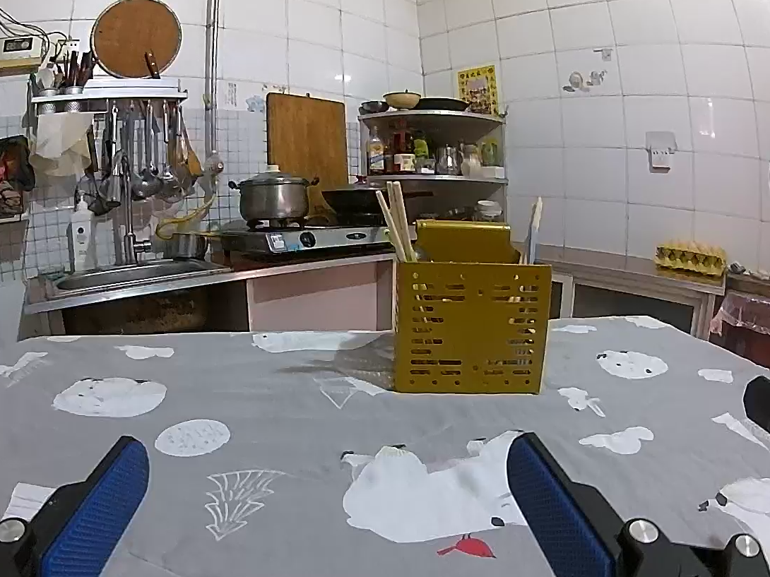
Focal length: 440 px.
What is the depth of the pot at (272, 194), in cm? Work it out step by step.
True size ~ 16.7 cm
Edges: (273, 170), (276, 218)
Size in pixels = sqrt((276 - 273)**2 + (218 - 170)**2) = 48 px
Depth = focal length * true size / size in pixels = 440 * 16.7 / 48 = 153.1 cm
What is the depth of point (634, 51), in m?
1.30
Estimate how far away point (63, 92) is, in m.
1.16
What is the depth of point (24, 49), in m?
1.05
